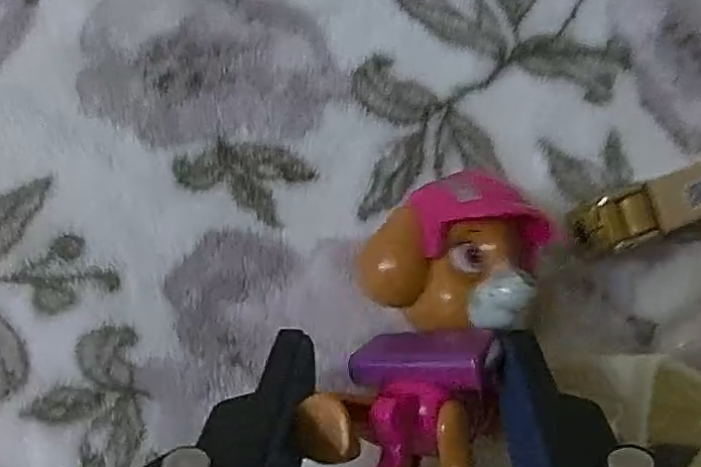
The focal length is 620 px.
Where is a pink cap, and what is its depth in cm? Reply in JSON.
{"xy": [472, 195], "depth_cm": 13.3}
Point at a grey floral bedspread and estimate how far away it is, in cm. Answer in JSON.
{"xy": [40, 8], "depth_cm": 15.8}
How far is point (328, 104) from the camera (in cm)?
16.8
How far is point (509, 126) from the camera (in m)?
0.18
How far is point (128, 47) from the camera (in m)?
0.16
